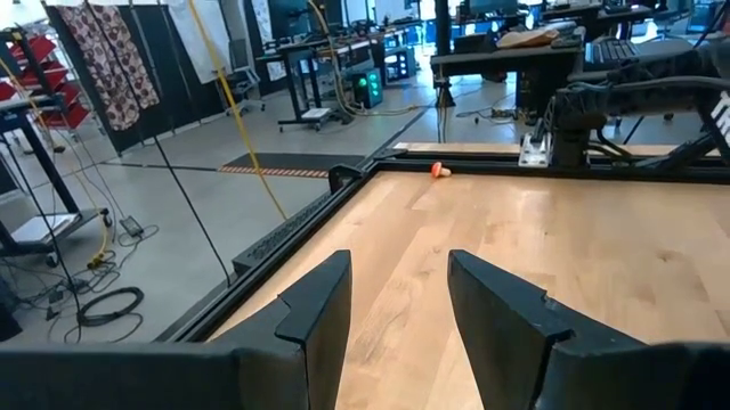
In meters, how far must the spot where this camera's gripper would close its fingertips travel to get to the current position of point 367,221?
0.502

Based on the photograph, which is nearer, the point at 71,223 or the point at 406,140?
the point at 71,223

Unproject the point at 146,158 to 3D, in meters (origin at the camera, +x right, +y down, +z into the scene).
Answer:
(-2.796, -0.631, 4.635)

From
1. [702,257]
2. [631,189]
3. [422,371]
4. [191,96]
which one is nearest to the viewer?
[422,371]

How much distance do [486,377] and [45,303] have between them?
2.881 meters

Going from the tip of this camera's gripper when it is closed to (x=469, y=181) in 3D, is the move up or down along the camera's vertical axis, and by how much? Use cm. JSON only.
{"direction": "up", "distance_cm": 7.0}

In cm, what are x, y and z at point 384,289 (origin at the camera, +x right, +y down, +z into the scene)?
(2.1, 9.9, 45.1)

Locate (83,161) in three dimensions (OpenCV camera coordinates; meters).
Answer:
(-3.330, -0.559, 4.287)

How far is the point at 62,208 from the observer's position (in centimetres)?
300.7

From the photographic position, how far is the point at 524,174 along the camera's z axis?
0.678m

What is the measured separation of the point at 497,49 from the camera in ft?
3.943

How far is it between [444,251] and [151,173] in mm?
4453

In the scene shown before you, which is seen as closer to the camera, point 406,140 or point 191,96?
point 406,140

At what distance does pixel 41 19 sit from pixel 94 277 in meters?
3.146

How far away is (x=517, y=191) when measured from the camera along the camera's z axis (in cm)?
62.8

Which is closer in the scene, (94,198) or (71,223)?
(71,223)

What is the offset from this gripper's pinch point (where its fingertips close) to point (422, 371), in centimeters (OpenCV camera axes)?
(4.0, 13.2, 23.2)

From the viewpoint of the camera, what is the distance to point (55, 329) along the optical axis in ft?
6.333

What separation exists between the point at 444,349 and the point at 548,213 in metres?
0.305

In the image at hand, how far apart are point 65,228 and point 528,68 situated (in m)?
3.199

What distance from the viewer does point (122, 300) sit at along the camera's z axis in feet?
6.803

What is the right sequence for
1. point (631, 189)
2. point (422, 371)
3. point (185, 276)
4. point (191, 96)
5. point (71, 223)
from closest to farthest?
point (422, 371), point (631, 189), point (185, 276), point (71, 223), point (191, 96)

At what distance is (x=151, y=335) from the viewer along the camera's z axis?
1778 millimetres

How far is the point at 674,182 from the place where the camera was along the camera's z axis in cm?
58.1

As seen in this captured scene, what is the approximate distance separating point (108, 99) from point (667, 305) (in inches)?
221.98

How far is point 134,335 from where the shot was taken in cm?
179.7

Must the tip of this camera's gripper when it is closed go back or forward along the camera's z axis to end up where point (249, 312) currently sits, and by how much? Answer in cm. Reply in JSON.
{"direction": "forward", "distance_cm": 33.8}
